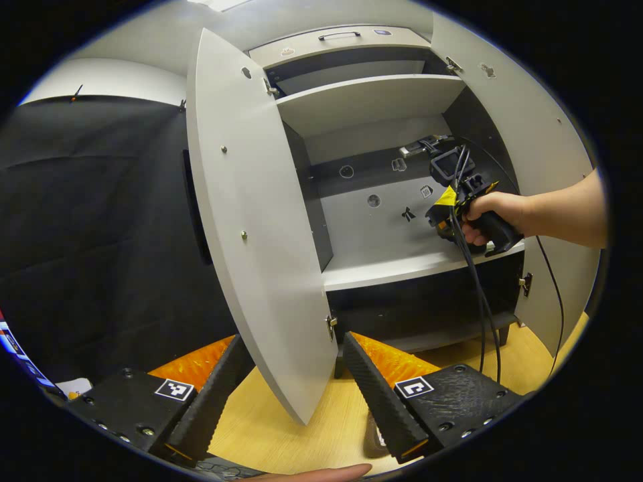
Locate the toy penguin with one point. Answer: Not found.
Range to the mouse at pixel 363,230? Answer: Mouse not found.
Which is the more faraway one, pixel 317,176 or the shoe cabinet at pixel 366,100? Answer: Pixel 317,176.
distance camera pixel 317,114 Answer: 0.451 m.
